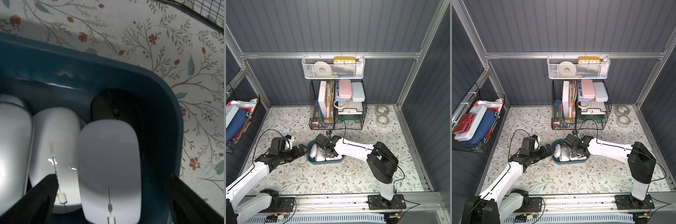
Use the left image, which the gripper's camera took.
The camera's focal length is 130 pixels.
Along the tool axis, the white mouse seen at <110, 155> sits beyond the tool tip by 0.021 metres.
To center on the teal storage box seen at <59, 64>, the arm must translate left.
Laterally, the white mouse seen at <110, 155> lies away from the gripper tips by 0.004 metres left.
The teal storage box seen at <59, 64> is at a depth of 0.114 metres.
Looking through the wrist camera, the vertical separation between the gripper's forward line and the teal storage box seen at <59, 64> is 0.072 metres up.
